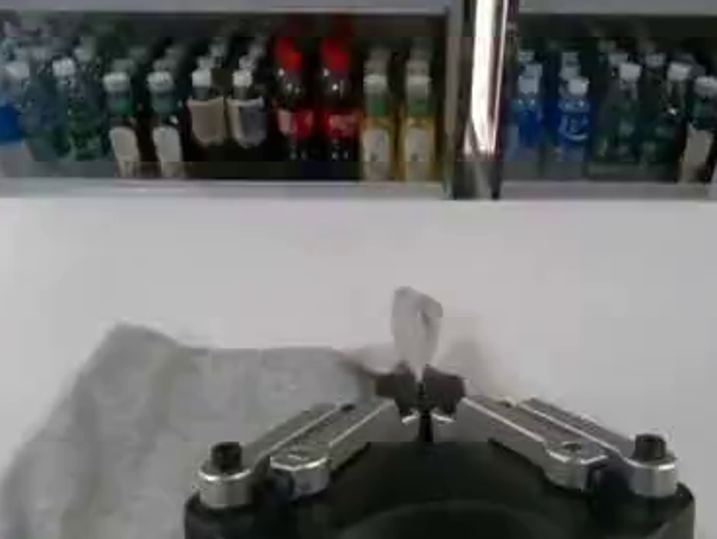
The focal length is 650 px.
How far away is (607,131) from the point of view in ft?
3.441

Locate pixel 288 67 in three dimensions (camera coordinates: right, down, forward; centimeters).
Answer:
(-11.4, -33.3, 106.3)

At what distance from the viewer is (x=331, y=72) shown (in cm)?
106.3

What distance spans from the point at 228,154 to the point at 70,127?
10.65 inches

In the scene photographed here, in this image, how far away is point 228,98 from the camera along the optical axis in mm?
1078

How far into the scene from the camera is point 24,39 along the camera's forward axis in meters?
1.060

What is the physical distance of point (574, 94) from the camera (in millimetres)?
999

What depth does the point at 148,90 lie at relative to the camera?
42.85 inches

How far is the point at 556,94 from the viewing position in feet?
3.349

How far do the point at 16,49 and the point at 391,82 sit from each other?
0.611m

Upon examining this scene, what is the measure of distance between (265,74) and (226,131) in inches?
4.52

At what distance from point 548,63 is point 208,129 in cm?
57.0

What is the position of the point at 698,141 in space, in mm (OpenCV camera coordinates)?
(561, -211, 1015)

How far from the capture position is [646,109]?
3.384ft

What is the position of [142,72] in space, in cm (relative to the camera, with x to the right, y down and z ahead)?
(-35.9, -32.9, 109.2)

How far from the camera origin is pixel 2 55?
42.31 inches
